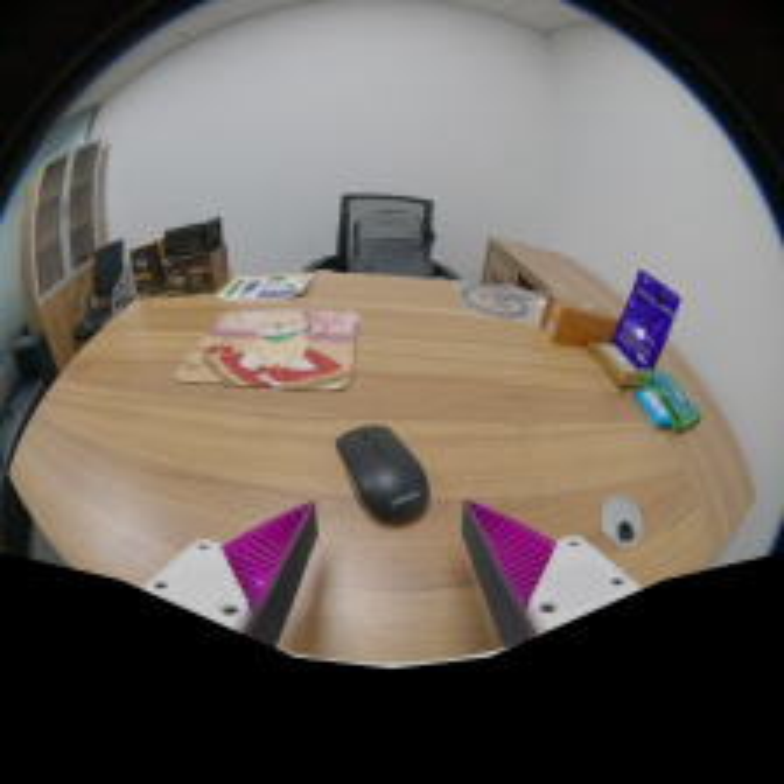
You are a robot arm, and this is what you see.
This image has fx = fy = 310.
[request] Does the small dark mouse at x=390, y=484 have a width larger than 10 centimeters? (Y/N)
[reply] N
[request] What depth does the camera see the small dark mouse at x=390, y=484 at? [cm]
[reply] 24.1 centimeters from the camera.
